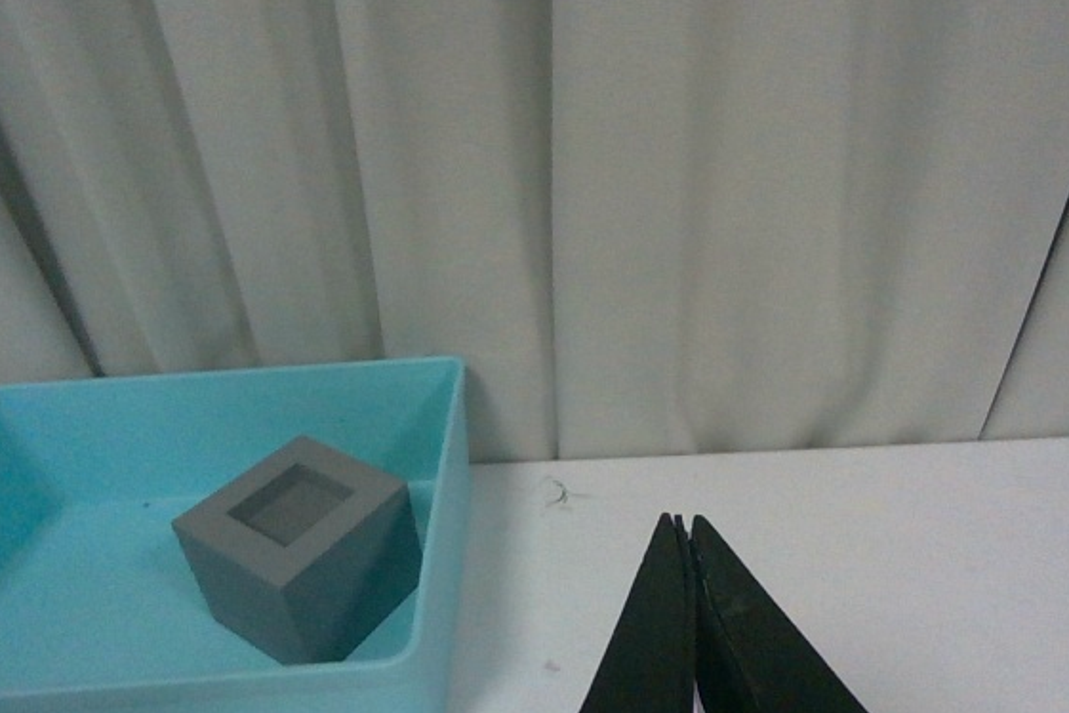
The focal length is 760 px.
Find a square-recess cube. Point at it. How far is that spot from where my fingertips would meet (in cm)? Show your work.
Where the fingertips would meet: at (651, 530), depth ≈ 10.0 cm
Square-recess cube: at (305, 551), depth ≈ 38.7 cm
Ahead = object depth − fingertip depth = 38.7 − 10.0 = 28.7 cm
Right of the fingertips ≈ -15.5 cm
Down from the fingertips ≈ 7.6 cm
Straight-line distance = √(ahead² + right² + down²) = √(28.7² + (-15.5)² + 7.6²) = 33.5 cm
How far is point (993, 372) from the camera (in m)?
0.532
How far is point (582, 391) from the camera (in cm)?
53.1
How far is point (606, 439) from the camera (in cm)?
56.1
